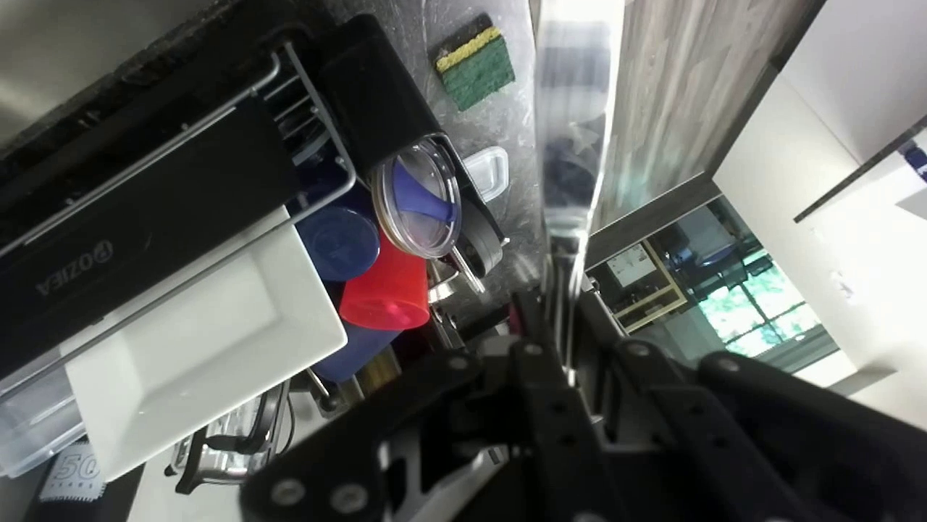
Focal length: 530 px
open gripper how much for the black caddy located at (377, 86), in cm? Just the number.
5.7
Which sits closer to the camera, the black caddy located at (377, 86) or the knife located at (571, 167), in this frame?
knife
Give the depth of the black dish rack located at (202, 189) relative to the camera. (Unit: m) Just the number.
0.349
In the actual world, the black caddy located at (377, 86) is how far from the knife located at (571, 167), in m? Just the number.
0.234
